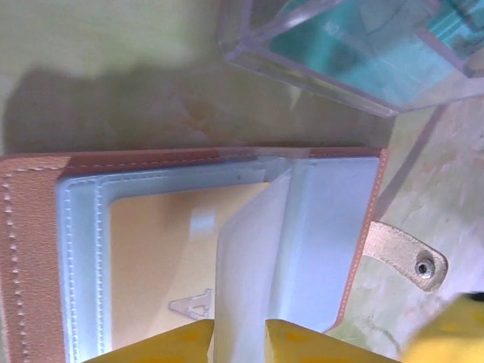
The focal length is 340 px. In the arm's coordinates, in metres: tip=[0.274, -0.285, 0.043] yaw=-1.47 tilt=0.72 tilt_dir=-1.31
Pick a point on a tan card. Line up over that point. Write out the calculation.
Tan card: pixel (159, 260)
Where the gripper would land: (202, 283)
Gap right in the picture: about -0.014 m
Gap up in the picture: about 0.013 m
Picture right, in the arm's axes = (cos(yaw), sin(yaw)) = (cos(-1.47), sin(-1.47)) = (0.101, -0.995)
Picture up, in the arm's axes = (-sin(yaw), cos(yaw)) = (0.995, 0.101)
Move = gap right * picture right + gap up * picture up = -0.014 * (0.101, -0.995) + 0.013 * (0.995, 0.101) = (0.012, 0.015) m
Goal = tip + move = (0.274, -0.285) + (0.012, 0.015) = (0.286, -0.270) m
Distance to move = sqrt(0.012^2 + 0.015^2) = 0.019 m
Lined up before the move (within 0.02 m)? 0.019 < 0.02, so yes
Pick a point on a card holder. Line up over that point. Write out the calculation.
Card holder: pixel (29, 260)
Where the gripper would land: (202, 283)
Gap right in the picture: about -0.044 m
Gap up in the picture: about 0.023 m
Picture right, in the arm's axes = (cos(yaw), sin(yaw)) = (cos(-1.47), sin(-1.47)) = (0.101, -0.995)
Picture up, in the arm's axes = (-sin(yaw), cos(yaw)) = (0.995, 0.101)
Move = gap right * picture right + gap up * picture up = -0.044 * (0.101, -0.995) + 0.023 * (0.995, 0.101) = (0.018, 0.046) m
Goal = tip + move = (0.274, -0.285) + (0.018, 0.046) = (0.292, -0.239) m
Distance to move = sqrt(0.018^2 + 0.046^2) = 0.049 m
Lined up before the move (within 0.02 m)? 0.049 >= 0.02, so no
